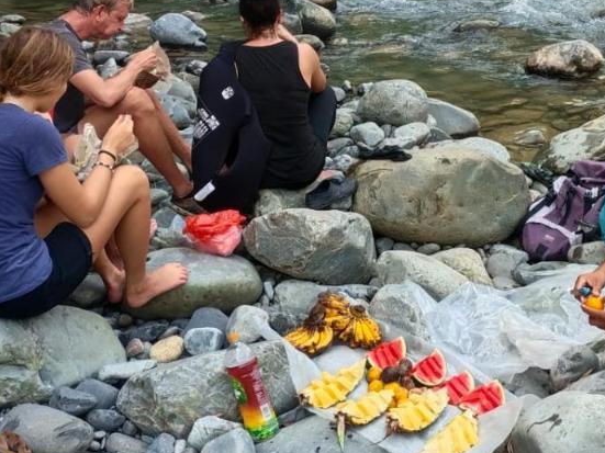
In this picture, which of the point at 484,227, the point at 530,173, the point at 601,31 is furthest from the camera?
the point at 601,31

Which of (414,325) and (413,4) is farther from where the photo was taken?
(413,4)

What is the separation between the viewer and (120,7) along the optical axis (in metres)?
4.79

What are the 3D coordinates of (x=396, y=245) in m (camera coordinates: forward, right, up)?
(4.83, 0.49, -0.10)

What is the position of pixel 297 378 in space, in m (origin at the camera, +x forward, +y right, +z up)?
(3.43, -0.01, -0.55)

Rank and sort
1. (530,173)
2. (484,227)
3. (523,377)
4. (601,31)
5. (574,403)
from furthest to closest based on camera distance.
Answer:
(601,31)
(530,173)
(484,227)
(523,377)
(574,403)

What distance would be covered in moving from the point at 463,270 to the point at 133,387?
1.79 metres

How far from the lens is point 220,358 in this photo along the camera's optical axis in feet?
11.1

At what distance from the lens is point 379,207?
4.81 meters

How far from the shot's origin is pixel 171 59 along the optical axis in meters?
8.50

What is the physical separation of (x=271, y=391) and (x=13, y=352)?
89 cm

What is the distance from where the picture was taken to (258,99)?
15.7 ft

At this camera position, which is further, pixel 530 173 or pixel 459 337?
pixel 530 173

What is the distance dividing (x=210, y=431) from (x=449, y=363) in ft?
3.22

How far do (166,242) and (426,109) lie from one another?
271cm

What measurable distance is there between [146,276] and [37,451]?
0.95 metres

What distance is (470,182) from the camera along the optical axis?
15.5ft

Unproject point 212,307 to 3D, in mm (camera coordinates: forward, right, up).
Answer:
(3958, -367, -333)

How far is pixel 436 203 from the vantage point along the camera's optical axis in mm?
4709

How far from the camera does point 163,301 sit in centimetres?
392

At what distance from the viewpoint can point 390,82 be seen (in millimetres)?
6634

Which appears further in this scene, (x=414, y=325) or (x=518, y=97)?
(x=518, y=97)

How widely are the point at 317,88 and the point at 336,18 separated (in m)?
4.99
